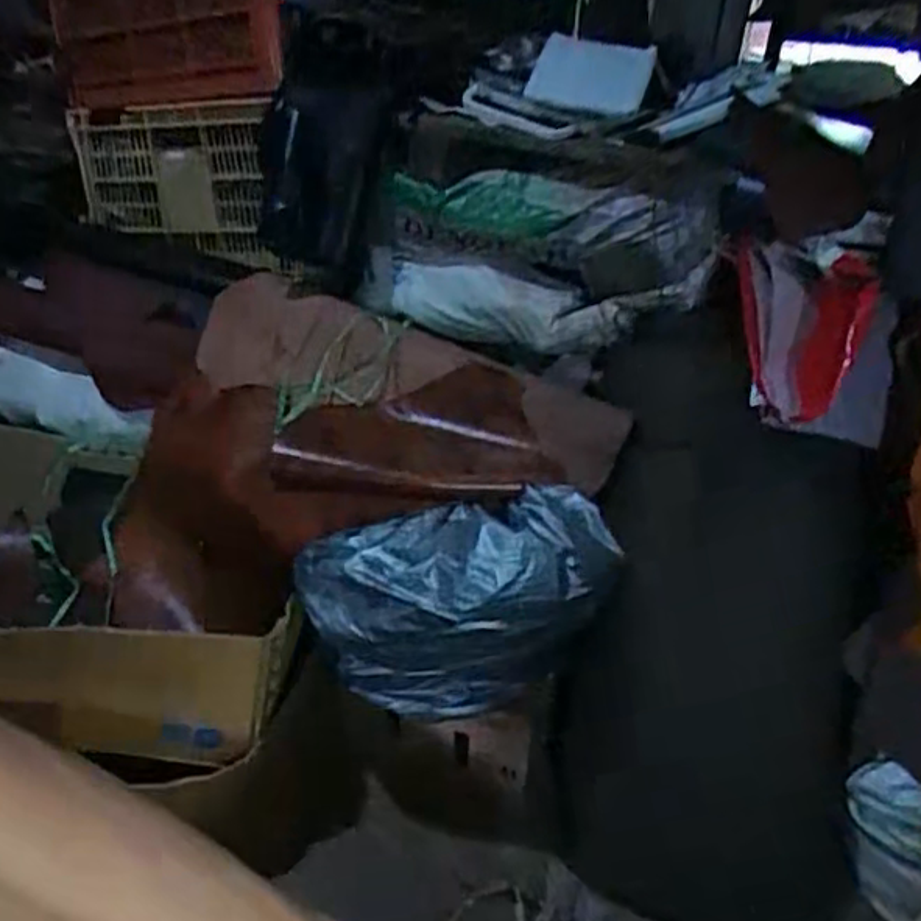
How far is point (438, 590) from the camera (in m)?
1.104
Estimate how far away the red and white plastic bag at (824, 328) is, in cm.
105.6
